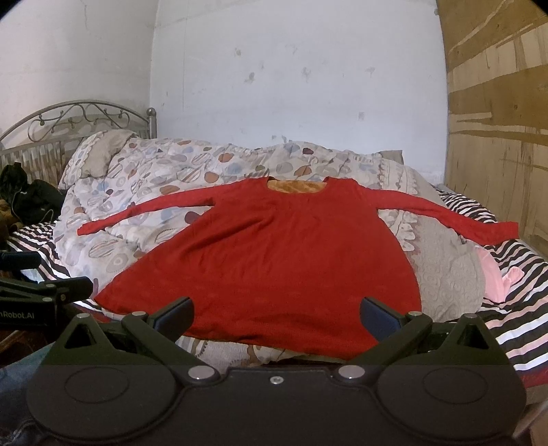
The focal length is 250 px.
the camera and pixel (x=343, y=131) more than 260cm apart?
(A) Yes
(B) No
B
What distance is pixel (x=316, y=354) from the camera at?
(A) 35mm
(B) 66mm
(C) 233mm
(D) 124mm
C
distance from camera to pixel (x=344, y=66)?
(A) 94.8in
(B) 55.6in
B
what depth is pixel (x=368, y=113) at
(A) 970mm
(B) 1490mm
B
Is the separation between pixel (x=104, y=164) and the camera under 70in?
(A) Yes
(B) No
A
